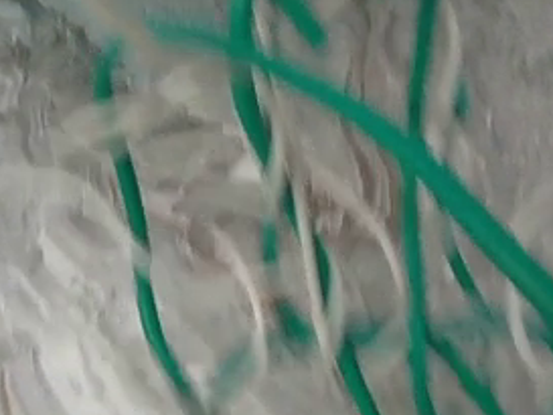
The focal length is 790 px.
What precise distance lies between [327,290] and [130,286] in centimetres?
6.8

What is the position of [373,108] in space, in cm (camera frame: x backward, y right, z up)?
(-28.4, 3.5, 3.6)

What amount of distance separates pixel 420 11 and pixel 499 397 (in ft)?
0.505

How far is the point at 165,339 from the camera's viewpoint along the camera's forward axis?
254 mm

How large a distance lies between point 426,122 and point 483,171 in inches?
1.14

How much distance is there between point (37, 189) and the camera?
0.306 m

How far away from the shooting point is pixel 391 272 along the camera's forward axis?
245 mm

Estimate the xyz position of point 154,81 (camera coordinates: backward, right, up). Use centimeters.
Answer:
(-32.3, -5.0, 5.2)

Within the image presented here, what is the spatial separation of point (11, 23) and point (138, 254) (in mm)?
162

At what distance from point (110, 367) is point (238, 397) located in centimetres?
4.5

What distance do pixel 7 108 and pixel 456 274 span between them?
0.676 ft

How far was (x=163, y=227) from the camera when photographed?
0.915 feet

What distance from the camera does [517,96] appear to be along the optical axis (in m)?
0.270

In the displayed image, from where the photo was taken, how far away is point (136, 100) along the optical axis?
31.9 cm

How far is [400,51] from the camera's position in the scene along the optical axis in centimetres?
29.6

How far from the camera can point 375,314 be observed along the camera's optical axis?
239 millimetres

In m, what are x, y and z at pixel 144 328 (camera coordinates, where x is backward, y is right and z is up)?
(-0.258, -0.042, -0.039)

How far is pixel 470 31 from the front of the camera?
292 millimetres
